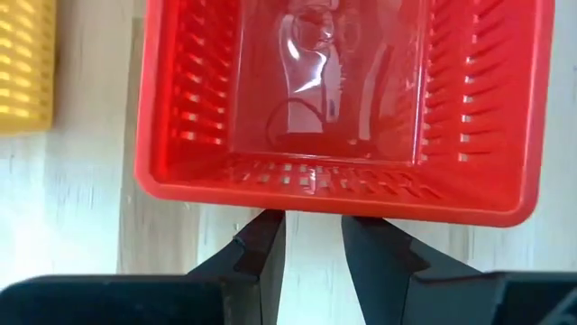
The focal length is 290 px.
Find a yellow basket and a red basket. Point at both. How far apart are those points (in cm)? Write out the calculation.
Yellow basket: at (27, 14), depth ≈ 14.1 cm
Red basket: at (345, 106), depth ≈ 15.2 cm
Gap across the image ≈ 16.2 cm
Depth gap = 15.2 - 14.1 = 1.1 cm
Straight-line distance = sqrt(gap across the image^2 + depth gap^2) = sqrt(16.2^2 + 1.1^2) = 16.2 cm
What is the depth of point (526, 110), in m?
0.09
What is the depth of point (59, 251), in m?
0.16
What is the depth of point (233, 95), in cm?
15.2
